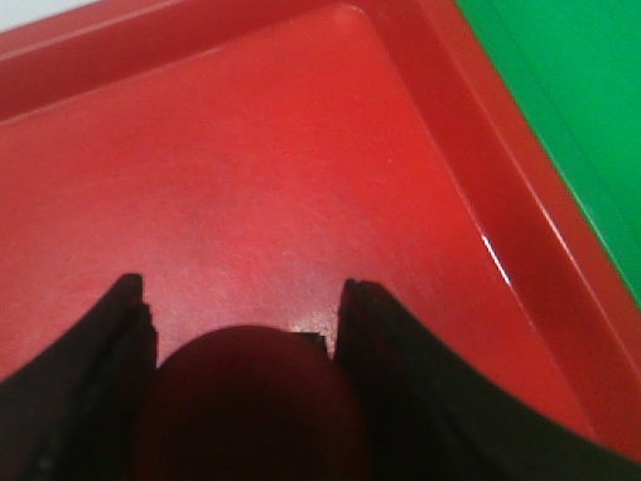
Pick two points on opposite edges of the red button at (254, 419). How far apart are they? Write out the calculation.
Real size ≈ 3.6 cm
Endpoints: (139, 419), (360, 419)
Size in the image = 360 - 139 = 221 px
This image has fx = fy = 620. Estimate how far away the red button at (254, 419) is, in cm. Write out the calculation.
Distance = focal length × real size / size in the image = 620 × 3.6 / 221 = 10.1 cm
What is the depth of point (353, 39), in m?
0.287
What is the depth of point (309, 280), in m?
0.249
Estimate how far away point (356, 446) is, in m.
0.097
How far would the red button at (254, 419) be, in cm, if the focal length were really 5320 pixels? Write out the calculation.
Distance = focal length × real size / size in the image = 5320 × 3.6 / 221 = 86.7 cm
